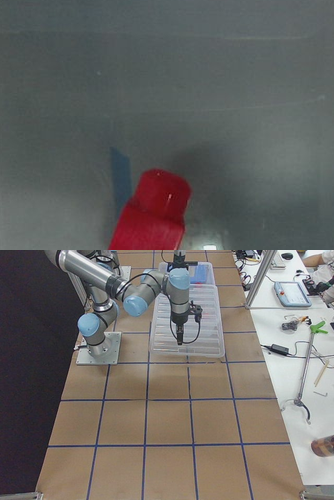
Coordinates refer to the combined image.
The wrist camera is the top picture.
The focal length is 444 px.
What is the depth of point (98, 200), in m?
0.240
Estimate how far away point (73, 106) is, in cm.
23.2
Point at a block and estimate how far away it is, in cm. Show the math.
Position in the image: (146, 233)
Endpoints: (118, 219), (180, 241)
Size in the image = √((180 − 118)² + (241 − 219)²) = 66 px
True size ≈ 3.1 cm
Distance from the camera = focal length × true size / size in the image = 444 × 3.1 / 66 = 20.9 cm
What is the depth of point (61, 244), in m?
0.241
